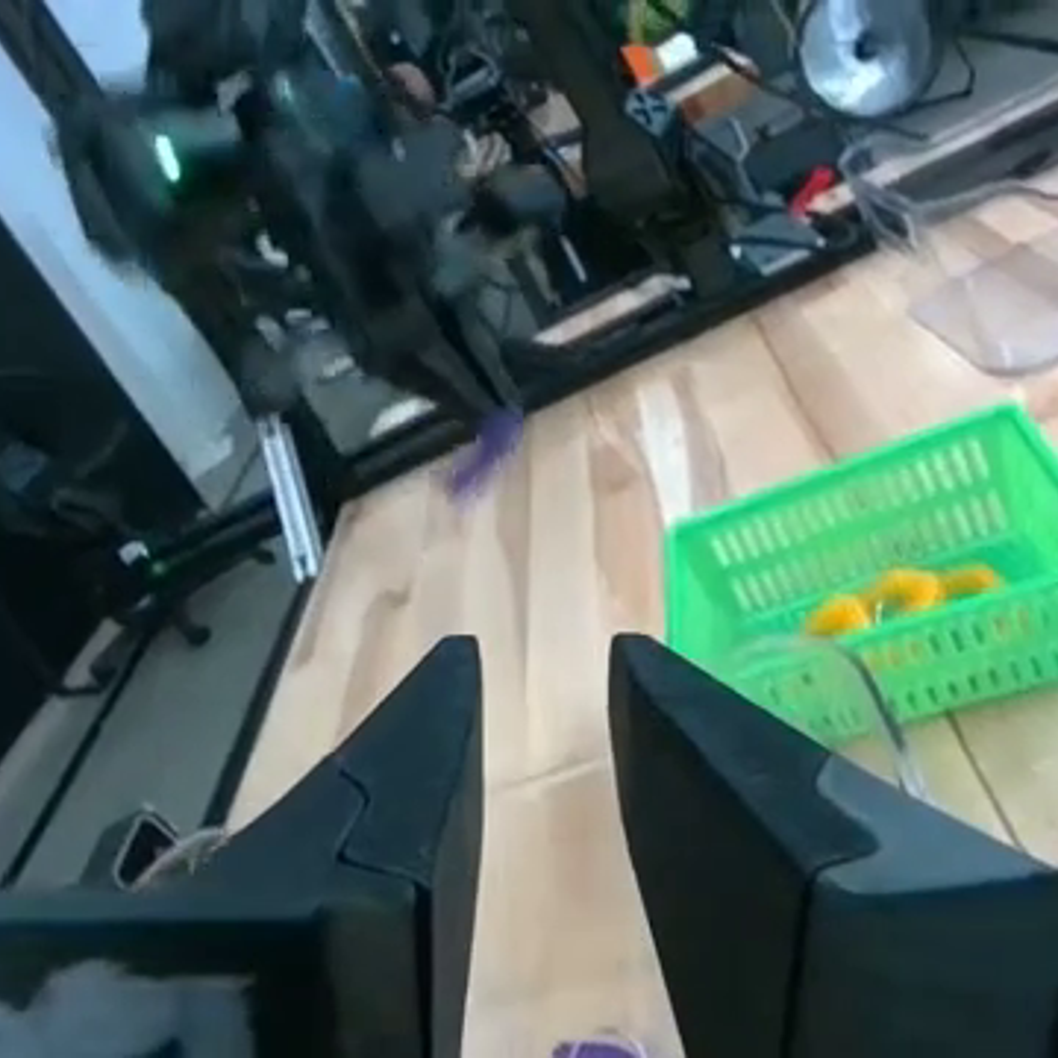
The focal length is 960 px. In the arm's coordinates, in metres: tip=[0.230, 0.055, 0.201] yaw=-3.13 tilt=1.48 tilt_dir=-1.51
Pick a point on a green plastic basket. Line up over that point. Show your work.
Green plastic basket: at (962, 498)
Where the gripper would land: below the image
Error right in the image ≈ 0.113 m
Error up in the image ≈ 0.274 m
Image right, in the arm's axes = (cos(yaw), sin(yaw)) = (cos(-3.13), sin(-3.13)) = (-1.000, -0.012)
Image up, in the arm's axes = (-sin(yaw), cos(yaw)) = (0.012, -1.000)
Move = error right * image right + error up * image up = 0.113 * (-1.000, -0.012) + 0.274 * (0.012, -1.000) = (-0.110, -0.275) m
New position = tip + move = (0.230, 0.055) + (-0.110, -0.275) = (0.120, -0.220) m
Length of the move = sqrt((-0.110)^2 + (-0.275)^2) = 0.296 m
Lined up before moving (within 0.02 m)? 0.296 >= 0.02, so no
